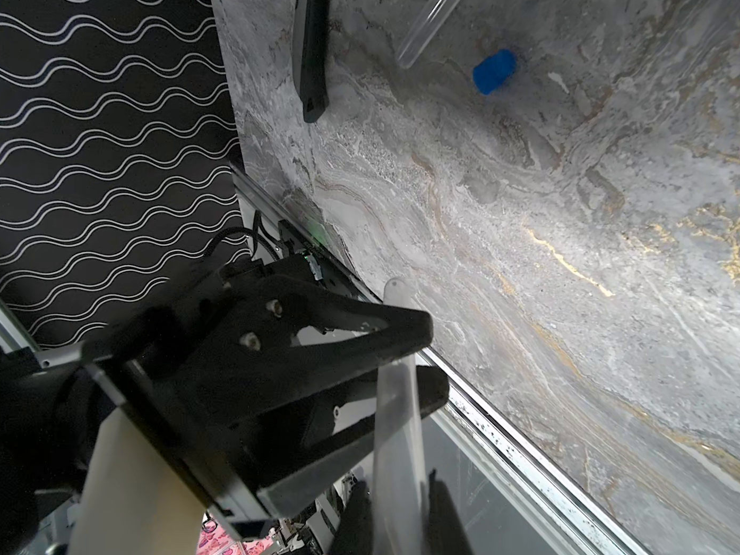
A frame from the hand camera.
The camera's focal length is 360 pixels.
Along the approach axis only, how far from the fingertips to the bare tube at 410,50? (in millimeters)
Approximately 232 mm.

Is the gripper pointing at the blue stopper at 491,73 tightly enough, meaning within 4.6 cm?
No.

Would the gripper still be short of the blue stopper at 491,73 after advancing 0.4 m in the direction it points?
No.

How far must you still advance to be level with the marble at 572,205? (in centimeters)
Approximately 14.2 cm.

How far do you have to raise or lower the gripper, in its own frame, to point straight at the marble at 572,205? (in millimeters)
Up 43 mm.

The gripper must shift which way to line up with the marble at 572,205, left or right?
Right.

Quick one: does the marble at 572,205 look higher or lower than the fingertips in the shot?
Higher.

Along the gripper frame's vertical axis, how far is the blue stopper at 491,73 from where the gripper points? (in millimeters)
Up 106 mm.

